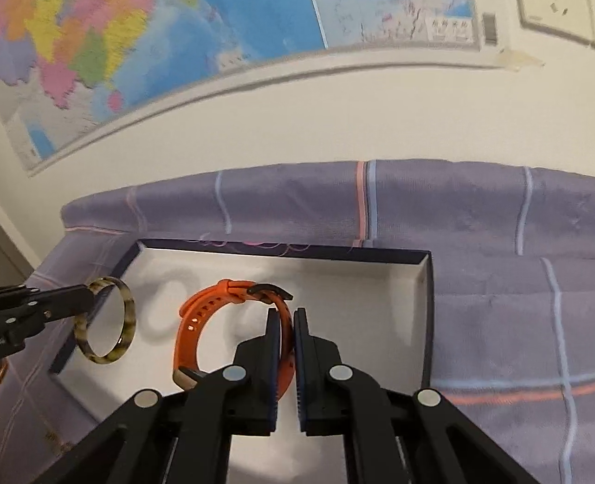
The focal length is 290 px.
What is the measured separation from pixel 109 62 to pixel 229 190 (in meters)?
0.238

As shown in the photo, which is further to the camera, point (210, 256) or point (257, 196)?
point (257, 196)

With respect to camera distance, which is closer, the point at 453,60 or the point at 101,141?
the point at 453,60

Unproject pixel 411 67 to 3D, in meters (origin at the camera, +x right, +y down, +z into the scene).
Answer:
(0.098, -0.147, 0.196)

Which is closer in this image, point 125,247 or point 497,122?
point 497,122

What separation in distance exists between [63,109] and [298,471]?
557 millimetres

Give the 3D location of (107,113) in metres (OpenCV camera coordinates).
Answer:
(-0.264, -0.183, 0.306)

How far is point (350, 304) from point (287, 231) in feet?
0.457

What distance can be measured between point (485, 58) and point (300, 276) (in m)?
0.250

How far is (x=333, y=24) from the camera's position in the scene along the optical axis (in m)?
0.185

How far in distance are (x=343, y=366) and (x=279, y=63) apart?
24.7cm

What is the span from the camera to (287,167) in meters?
0.292

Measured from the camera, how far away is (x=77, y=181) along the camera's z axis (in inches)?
17.32

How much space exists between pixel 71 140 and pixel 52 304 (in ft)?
1.303

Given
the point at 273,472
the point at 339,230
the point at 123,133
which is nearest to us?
the point at 273,472

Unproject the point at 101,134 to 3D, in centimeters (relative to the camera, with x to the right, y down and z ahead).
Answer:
(-29.5, -16.6, 33.6)

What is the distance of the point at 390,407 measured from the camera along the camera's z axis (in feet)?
0.218

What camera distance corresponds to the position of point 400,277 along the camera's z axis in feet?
0.675

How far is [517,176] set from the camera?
0.676 feet

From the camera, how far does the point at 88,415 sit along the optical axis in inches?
6.58

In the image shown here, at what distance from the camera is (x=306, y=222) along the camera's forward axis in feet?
1.009

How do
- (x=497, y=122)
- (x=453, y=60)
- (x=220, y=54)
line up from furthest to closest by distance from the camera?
1. (x=220, y=54)
2. (x=497, y=122)
3. (x=453, y=60)

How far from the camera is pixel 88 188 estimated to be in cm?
44.5
